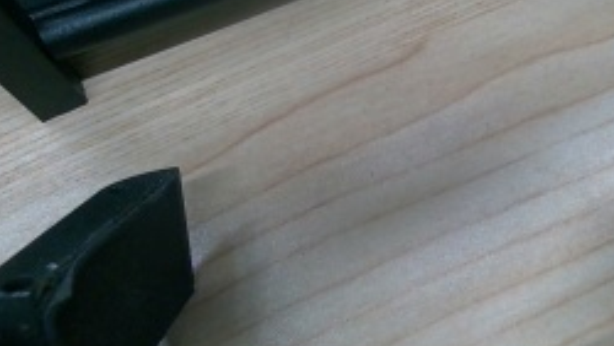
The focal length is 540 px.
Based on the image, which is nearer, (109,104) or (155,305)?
(155,305)

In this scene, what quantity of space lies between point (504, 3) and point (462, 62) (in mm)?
16

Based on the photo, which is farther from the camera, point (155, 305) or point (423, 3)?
point (423, 3)

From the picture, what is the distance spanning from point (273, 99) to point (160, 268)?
38mm

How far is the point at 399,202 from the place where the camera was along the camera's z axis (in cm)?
8.6

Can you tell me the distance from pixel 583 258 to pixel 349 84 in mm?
49

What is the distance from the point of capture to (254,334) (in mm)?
82

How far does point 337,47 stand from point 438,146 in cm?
2.7

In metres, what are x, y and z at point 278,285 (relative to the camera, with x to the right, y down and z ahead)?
(-0.004, 0.017, 0.084)

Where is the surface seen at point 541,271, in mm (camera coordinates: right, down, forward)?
(37, 15, 80)

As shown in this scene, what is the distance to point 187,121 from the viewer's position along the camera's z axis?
3.80 inches

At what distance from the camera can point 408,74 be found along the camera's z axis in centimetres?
9.4

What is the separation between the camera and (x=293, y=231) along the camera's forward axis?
0.286 ft

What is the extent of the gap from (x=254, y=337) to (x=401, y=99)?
4.6cm

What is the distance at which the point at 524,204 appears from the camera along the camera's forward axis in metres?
0.084

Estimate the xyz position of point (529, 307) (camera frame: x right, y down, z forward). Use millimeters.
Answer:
(34, 21, 78)

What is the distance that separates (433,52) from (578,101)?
0.027 meters

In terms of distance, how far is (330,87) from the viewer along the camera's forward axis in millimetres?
95

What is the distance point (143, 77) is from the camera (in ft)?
0.330

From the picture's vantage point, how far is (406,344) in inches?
3.10
